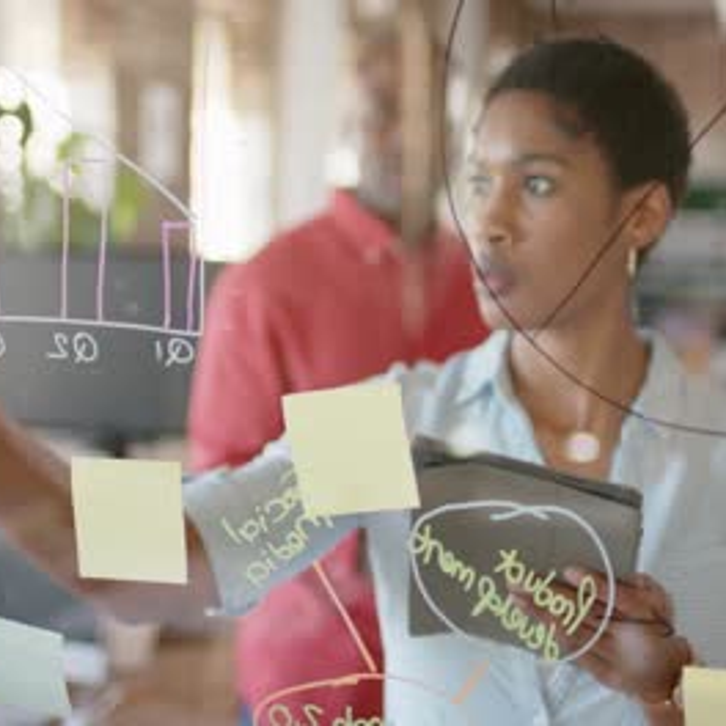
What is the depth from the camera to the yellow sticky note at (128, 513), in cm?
93.7
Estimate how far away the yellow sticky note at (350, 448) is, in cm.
87.4
